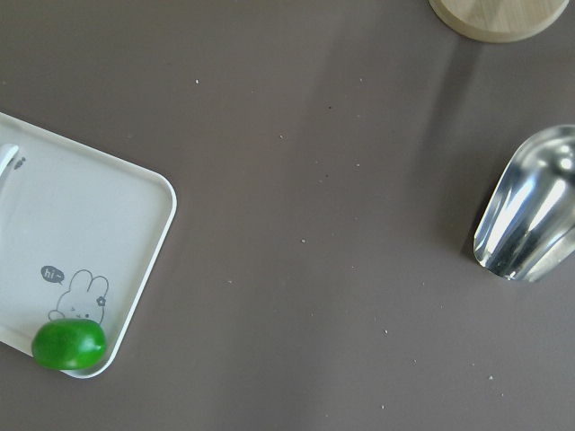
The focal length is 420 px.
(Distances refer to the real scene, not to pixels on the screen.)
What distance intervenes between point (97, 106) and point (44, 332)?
245 millimetres

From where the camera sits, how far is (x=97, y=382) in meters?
0.423

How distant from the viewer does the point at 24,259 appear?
1.469ft

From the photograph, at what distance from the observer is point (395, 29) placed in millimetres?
439

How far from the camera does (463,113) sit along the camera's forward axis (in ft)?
1.376

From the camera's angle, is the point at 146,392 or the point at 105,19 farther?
the point at 105,19

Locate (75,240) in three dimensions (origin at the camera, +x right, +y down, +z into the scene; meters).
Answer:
(-0.228, 0.028, 0.444)

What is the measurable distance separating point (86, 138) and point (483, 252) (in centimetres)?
43.0

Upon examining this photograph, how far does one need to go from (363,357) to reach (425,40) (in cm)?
32.9

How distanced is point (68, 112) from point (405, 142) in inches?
14.65

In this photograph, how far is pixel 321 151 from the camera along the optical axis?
430mm

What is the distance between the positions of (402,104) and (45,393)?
474 millimetres

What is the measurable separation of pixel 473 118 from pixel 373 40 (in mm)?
131

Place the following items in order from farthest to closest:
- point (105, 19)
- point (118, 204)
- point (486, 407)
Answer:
point (105, 19) → point (118, 204) → point (486, 407)

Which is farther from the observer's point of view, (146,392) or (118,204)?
(118,204)

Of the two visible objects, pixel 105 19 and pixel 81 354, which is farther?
pixel 105 19

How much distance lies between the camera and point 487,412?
380mm

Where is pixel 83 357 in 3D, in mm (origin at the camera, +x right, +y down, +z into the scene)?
(-195, 137, 394)

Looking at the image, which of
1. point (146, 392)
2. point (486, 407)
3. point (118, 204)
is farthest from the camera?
point (118, 204)

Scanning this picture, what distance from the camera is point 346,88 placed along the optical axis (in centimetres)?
43.6

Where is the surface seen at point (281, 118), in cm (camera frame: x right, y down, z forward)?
(-0.7, -10.1, 44.0)

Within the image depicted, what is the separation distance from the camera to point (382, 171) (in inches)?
16.55

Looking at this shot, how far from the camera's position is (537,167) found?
14.93 inches
